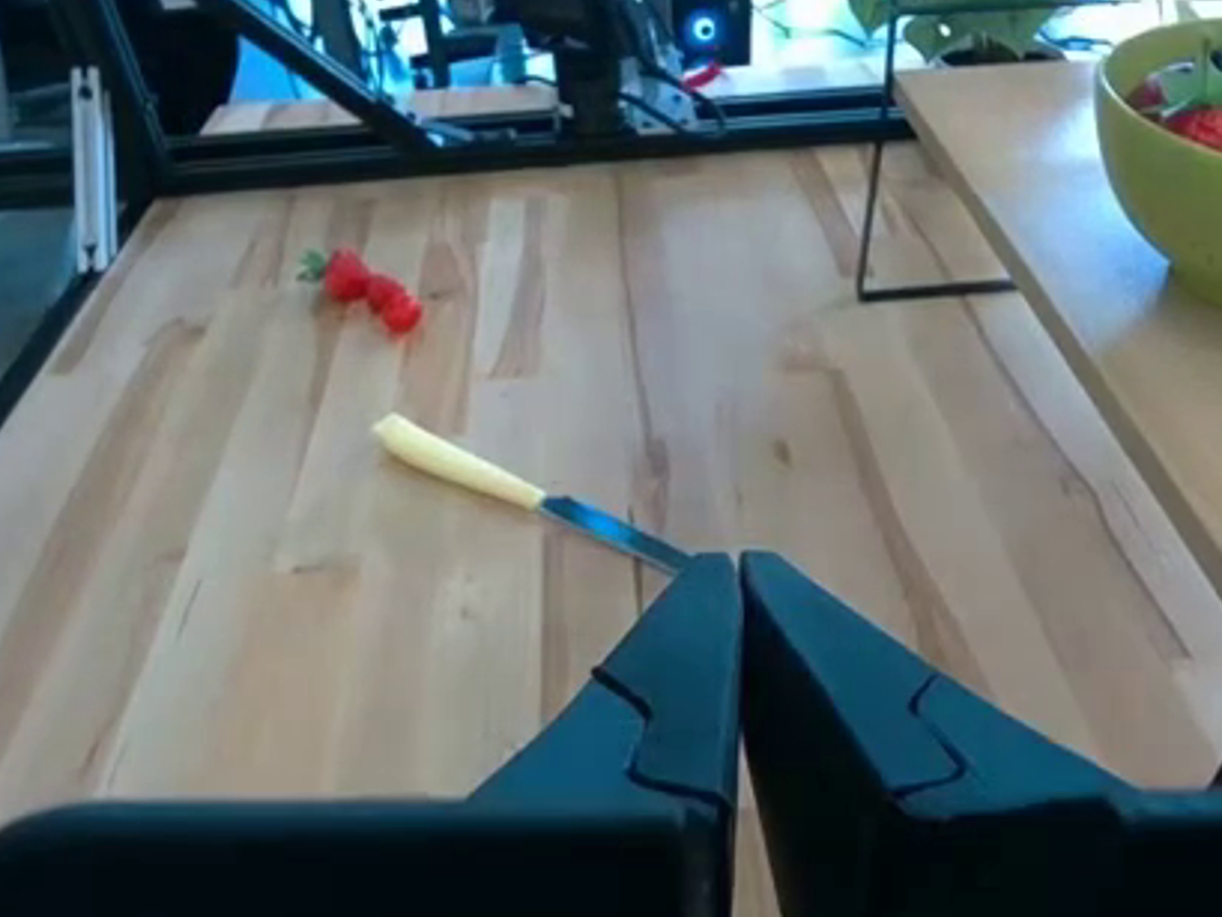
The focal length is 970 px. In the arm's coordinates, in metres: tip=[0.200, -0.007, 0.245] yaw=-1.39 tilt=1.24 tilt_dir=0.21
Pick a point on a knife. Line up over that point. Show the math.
Knife: pixel (431, 455)
Where the gripper would land: below the image
Offset right in the image ≈ -0.149 m
Offset up in the image ≈ 0.317 m
Image right, in the arm's axes = (cos(yaw), sin(yaw)) = (cos(-1.39), sin(-1.39)) = (0.180, -0.984)
Image up, in the arm's axes = (-sin(yaw), cos(yaw)) = (0.984, 0.180)
Move = offset right × image right + offset up × image up = -0.149 × (0.180, -0.984) + 0.317 × (0.984, 0.180) = (0.285, 0.204) m
Goal = tip + move = (0.200, -0.007) + (0.285, 0.204) = (0.485, 0.197) m
Distance to move = √(0.285² + 0.204²) = 0.350 m
Already lined up (within 0.02 m)? 0.350 ≥ 0.02, so no
